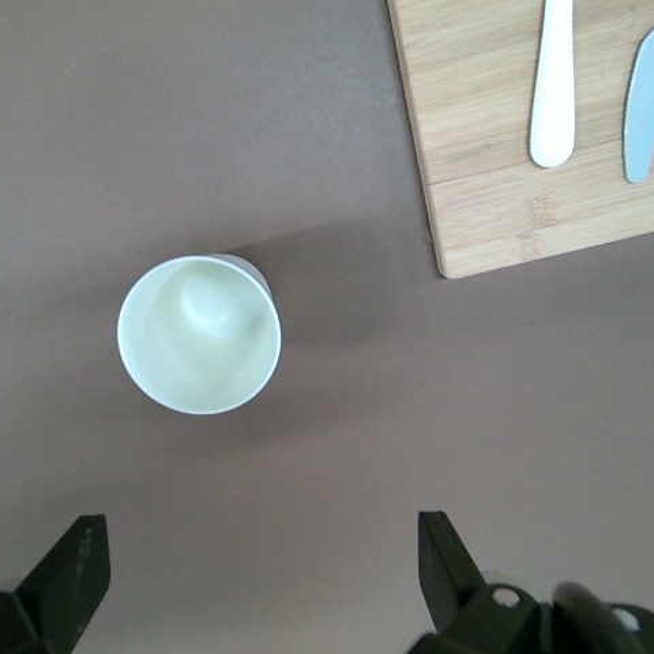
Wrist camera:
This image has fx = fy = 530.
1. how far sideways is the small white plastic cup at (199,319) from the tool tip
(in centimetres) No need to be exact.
It comes to 5 cm left.
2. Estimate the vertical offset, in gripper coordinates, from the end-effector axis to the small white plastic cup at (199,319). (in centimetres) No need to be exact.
It's 5 cm up.
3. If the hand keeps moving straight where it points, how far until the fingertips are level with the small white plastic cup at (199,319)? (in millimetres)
The small white plastic cup at (199,319): 166 mm.
